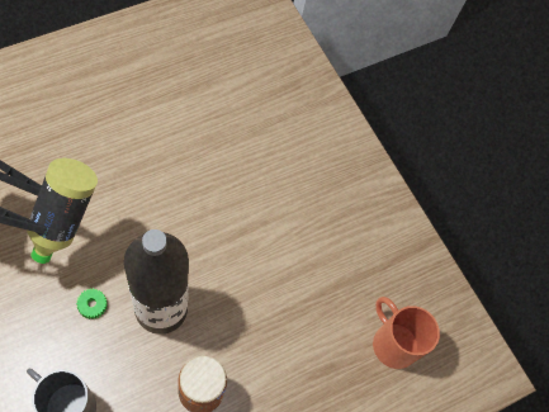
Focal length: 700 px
i need the depth for the mug located at (x=62, y=401) 106.7 cm
Compute the depth of pixel (x=71, y=391) in camera coordinates. 107.5 cm
I'm checking: the jar located at (x=202, y=384) further than 80 cm from the camera? Yes
I want to know how far the gear located at (x=88, y=298) is from the camera. 112.6 cm
Can you estimate how far the mug located at (x=62, y=401) is from the bottle located at (x=61, y=206)? 32.6 cm
Which would the camera see as farther away: the bottle located at (x=61, y=206) or pixel (x=156, y=331)? Pixel (x=156, y=331)
